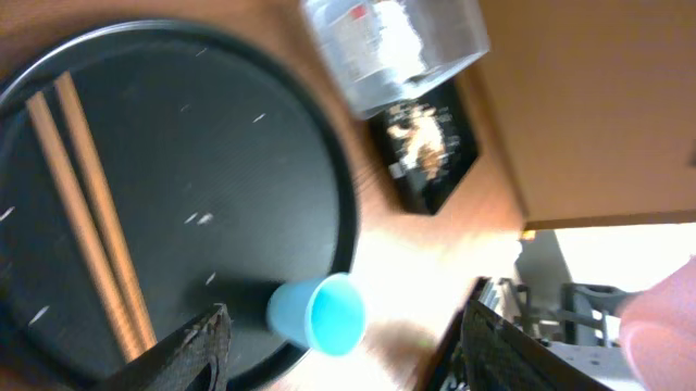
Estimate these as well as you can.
Are the gripper's fingertips right or left of the blue cup from this viewpoint?
right
When the blue cup is moved to the round black tray at (x=219, y=147), does it go right or left in the photo?
left
Quick one: in the image, is the blue cup down or up from the round black tray at (x=219, y=147)?
down
Would the fingertips stop short of the round black tray at (x=219, y=147) with the gripper advancing 5 in?
Yes
